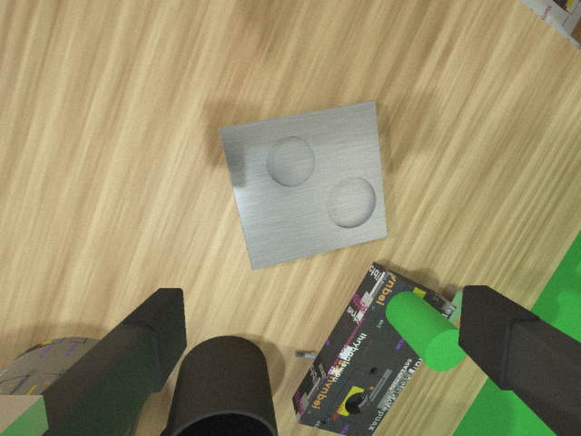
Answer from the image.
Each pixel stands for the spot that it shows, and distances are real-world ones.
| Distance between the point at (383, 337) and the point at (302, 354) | 3.3 inches |
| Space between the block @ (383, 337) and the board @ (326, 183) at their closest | 1.1 inches |
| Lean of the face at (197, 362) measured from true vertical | 0 deg |
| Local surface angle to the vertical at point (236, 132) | 90 deg |
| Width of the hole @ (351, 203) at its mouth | 1.9 inches |
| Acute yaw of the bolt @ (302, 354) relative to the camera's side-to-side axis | 14 deg |
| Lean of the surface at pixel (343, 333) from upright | 0 deg |
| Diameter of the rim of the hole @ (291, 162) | 1.6 inches |
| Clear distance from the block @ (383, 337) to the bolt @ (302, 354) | 0.2 inches |
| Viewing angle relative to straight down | 18 deg |
